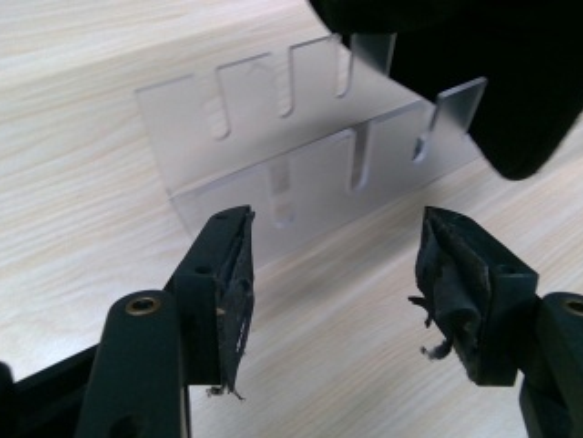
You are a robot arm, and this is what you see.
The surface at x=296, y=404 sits 6.4 in from the camera.
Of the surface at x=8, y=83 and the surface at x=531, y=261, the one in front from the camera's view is the surface at x=531, y=261.
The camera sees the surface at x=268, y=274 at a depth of 7.8 in.
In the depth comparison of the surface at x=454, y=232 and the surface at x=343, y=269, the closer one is the surface at x=454, y=232.
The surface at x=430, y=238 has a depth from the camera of 4.2 in.
